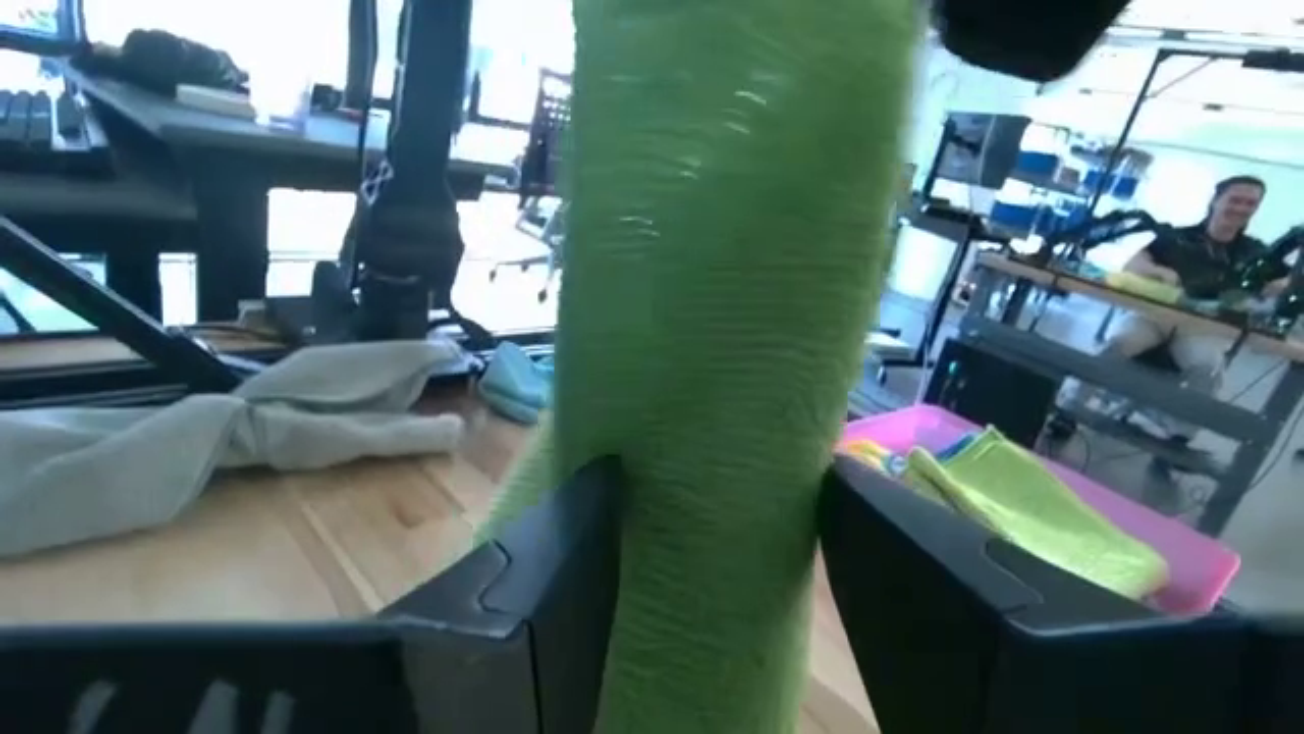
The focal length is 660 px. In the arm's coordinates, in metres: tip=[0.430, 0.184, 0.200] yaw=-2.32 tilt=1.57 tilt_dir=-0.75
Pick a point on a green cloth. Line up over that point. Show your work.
Green cloth: at (740, 100)
Going straight down, the gripper lands at: (721, 482)
Offset right in the image ~ -0.009 m, after correcting for the viewing angle (in raw pixels, the point is right of the landing spot)
Offset up in the image ~ 0.002 m
Image right, in the arm's axes = (cos(yaw), sin(yaw)) = (cos(-2.32), sin(-2.32)) = (-0.681, -0.732)
Image up, in the arm's axes = (-sin(yaw), cos(yaw)) = (0.732, -0.681)
Move = offset right * image right + offset up * image up = -0.009 * (-0.681, -0.732) + 0.002 * (0.732, -0.681) = (0.008, 0.005) m
Goal = tip + move = (0.430, 0.184) + (0.008, 0.005) = (0.438, 0.189) m
Distance to move = sqrt(0.008**2 + 0.005**2) = 0.009 m
Lined up already (within 0.02 m)? 0.009 < 0.02, so yes
